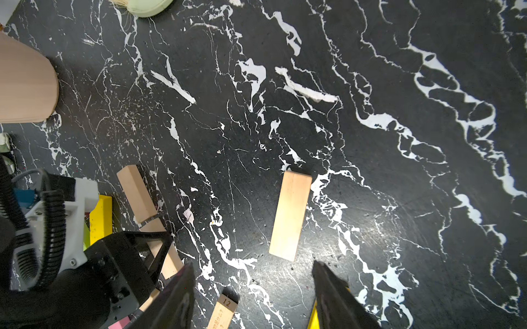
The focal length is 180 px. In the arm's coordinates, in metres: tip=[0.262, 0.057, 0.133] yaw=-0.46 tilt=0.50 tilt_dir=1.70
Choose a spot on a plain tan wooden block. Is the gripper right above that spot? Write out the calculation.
Plain tan wooden block: at (295, 189)
Where the gripper would land: (286, 211)
Error right in the picture ~ 0.009 m
Error up in the picture ~ 0.024 m
Picture right, in the arm's axes = (cos(yaw), sin(yaw)) = (cos(-0.46), sin(-0.46)) = (0.896, -0.444)
Picture up, in the arm's axes = (-sin(yaw), cos(yaw)) = (0.444, 0.896)
Move = error right * picture right + error up * picture up = 0.009 * (0.896, -0.444) + 0.024 * (0.444, 0.896) = (0.019, 0.018) m
Goal = tip + move = (0.262, 0.057) + (0.019, 0.018) = (0.281, 0.075) m
Distance to move = sqrt(0.019**2 + 0.018**2) = 0.026 m
Lined up (within 0.02 m)? 0.026 >= 0.02, so no
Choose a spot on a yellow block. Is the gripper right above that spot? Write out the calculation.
Yellow block: at (101, 214)
Where the gripper would land: (286, 211)
Error right in the picture ~ -0.277 m
Error up in the picture ~ -0.028 m
Picture right, in the arm's axes = (cos(yaw), sin(yaw)) = (cos(-0.46), sin(-0.46)) = (0.896, -0.444)
Picture up, in the arm's axes = (-sin(yaw), cos(yaw)) = (0.444, 0.896)
Move = error right * picture right + error up * picture up = -0.277 * (0.896, -0.444) + (-0.028) * (0.444, 0.896) = (-0.261, 0.098) m
Goal = tip + move = (0.262, 0.057) + (-0.261, 0.098) = (0.001, 0.155) m
Distance to move = sqrt((-0.261)**2 + 0.098**2) = 0.279 m
Lined up (within 0.02 m)? 0.279 >= 0.02, so no
